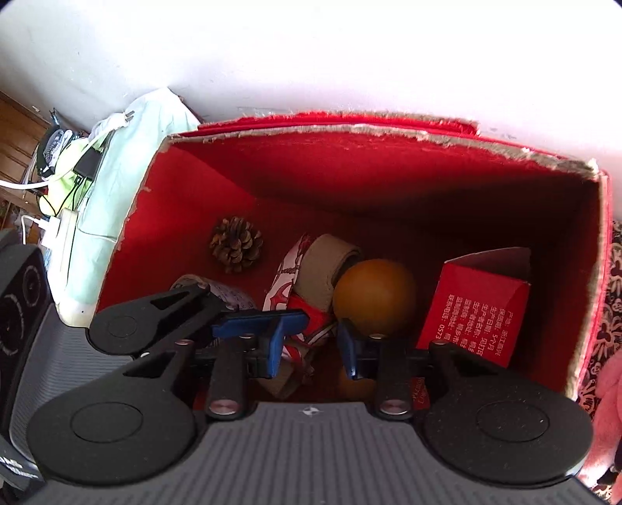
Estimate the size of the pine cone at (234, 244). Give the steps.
True span ≈ 5.3 cm
Edge pixels: (218, 261), (253, 226)
Span in pixels = √((253 - 218)² + (261 - 226)²) = 49 px
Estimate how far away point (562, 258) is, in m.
0.09
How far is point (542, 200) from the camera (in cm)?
9.2
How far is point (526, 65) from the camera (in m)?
0.12
